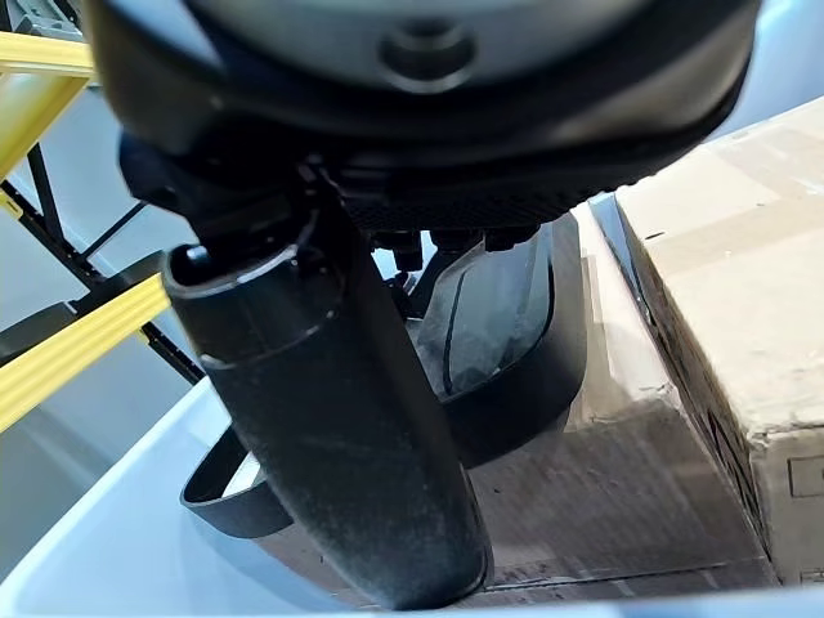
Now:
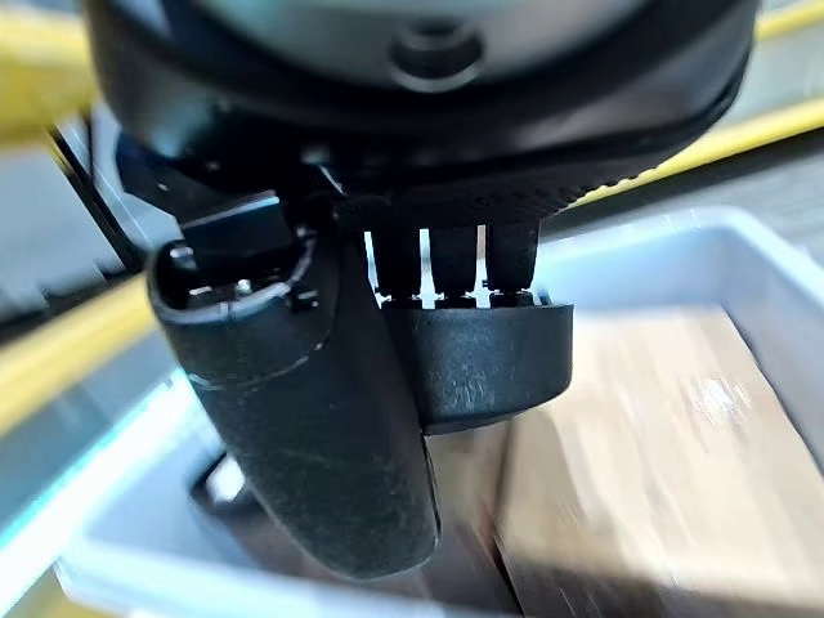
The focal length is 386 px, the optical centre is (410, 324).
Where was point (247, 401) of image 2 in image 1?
on the gripper
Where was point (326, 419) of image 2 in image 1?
on the gripper
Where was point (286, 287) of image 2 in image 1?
moved
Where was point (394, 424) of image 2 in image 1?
on the gripper
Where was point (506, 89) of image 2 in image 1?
on the gripper
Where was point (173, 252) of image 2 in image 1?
on the gripper
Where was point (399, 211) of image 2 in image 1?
on the gripper
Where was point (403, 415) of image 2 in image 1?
on the gripper
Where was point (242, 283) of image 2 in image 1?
moved
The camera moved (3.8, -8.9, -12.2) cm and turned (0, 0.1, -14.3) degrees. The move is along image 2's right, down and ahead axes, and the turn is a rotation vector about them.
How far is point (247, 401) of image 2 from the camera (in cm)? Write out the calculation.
Same point in image 1: it moves with the camera, so can't triangulate
Depth ≈ 6.7 cm
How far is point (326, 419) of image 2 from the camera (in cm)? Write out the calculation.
Same point in image 1: it moves with the camera, so can't triangulate
Depth ≈ 7.0 cm
